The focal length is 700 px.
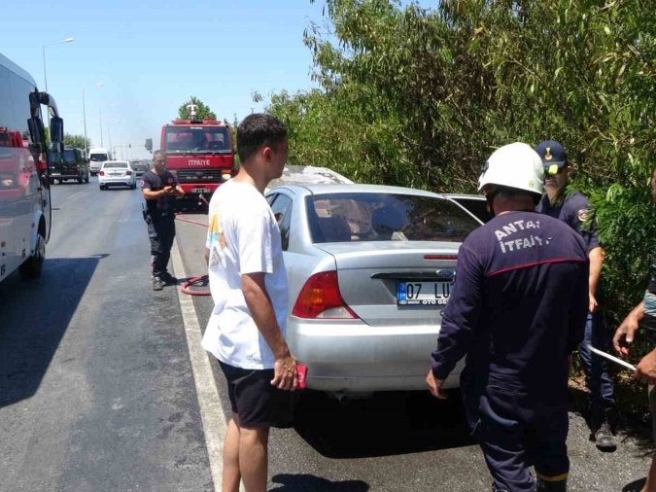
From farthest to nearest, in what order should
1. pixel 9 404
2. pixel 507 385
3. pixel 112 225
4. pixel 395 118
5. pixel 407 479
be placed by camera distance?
pixel 112 225 > pixel 395 118 > pixel 9 404 > pixel 407 479 > pixel 507 385

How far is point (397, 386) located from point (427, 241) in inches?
38.2

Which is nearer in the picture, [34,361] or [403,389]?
[403,389]

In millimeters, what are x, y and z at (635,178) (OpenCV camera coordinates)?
(2038, -448, 4550)

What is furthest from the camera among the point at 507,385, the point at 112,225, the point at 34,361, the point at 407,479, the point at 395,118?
the point at 112,225

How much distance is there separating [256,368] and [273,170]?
0.84 meters

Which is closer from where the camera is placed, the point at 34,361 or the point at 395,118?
the point at 34,361

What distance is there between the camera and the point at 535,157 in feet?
8.61

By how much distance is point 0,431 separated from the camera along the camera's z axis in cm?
473

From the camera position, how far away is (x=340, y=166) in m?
14.0

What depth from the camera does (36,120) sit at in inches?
428

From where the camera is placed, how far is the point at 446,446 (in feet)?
14.3

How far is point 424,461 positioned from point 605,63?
3.04 metres

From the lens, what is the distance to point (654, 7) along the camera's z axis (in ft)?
12.7

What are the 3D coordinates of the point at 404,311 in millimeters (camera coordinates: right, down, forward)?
(457, 390, 4133)

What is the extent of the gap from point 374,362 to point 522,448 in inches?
58.7

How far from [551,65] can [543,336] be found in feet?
15.1

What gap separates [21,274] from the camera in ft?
34.3

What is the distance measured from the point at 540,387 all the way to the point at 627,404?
2718 mm

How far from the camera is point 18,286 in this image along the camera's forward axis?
9.93 meters

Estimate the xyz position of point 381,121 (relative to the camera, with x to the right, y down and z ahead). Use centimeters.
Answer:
(79, -185, 1031)

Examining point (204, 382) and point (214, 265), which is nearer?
point (214, 265)

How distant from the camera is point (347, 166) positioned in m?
13.0
